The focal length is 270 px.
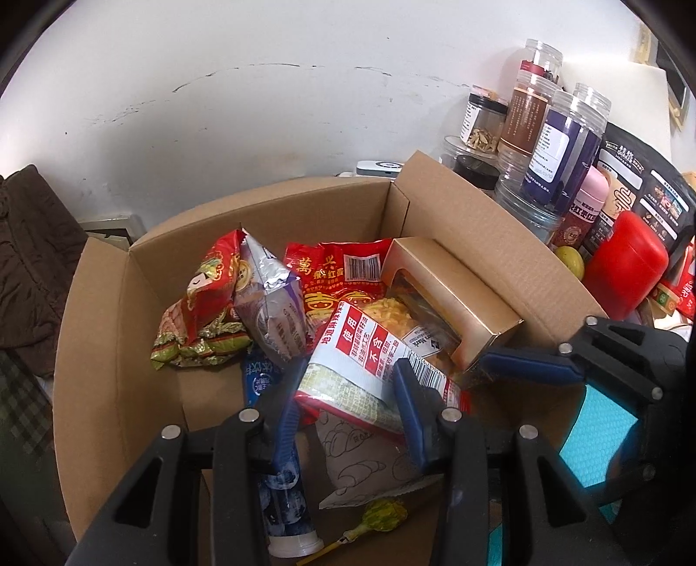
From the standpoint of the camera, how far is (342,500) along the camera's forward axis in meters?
0.119

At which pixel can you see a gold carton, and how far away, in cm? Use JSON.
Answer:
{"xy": [453, 296], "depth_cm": 15.2}

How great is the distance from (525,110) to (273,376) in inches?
14.04

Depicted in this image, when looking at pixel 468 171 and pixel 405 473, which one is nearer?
pixel 405 473

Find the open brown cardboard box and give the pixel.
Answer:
(109, 348)

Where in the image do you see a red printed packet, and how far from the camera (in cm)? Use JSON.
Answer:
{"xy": [335, 279], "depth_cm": 21.0}

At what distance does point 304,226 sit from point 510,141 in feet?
0.850

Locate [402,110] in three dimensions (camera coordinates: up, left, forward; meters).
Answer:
(0.271, -0.081, 0.320)

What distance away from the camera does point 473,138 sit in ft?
0.968

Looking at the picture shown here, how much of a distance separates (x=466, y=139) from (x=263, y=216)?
301mm

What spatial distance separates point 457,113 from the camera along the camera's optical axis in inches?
12.07

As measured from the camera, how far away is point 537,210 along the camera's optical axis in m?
0.193

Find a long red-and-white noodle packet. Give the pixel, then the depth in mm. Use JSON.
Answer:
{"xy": [370, 362], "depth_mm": 116}

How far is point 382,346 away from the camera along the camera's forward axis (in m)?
0.126

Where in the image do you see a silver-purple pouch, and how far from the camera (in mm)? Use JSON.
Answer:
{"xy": [274, 305], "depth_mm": 145}

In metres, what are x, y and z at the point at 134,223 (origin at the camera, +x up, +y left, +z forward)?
(0.182, 0.542, 0.505)

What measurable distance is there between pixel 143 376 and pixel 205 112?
0.426m

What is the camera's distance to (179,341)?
0.156m

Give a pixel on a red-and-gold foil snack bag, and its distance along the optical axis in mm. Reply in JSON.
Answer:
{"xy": [205, 301], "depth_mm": 143}

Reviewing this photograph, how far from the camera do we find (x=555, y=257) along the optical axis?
0.122m

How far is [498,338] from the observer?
0.136 metres

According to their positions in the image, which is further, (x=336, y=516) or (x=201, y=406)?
(x=201, y=406)
